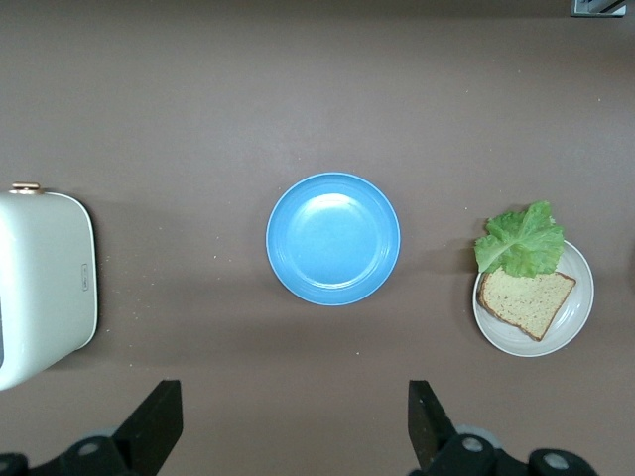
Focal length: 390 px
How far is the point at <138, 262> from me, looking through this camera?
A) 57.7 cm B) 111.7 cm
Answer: A
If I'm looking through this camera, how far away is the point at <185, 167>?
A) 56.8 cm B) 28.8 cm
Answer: A
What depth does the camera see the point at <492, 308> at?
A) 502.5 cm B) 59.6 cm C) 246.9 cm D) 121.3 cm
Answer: B
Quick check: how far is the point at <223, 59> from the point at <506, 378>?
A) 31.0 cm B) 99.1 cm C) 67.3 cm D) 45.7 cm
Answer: C
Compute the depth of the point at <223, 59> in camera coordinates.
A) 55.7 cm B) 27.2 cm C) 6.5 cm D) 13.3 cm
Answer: A
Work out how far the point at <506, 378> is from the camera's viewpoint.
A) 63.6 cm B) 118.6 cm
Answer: A
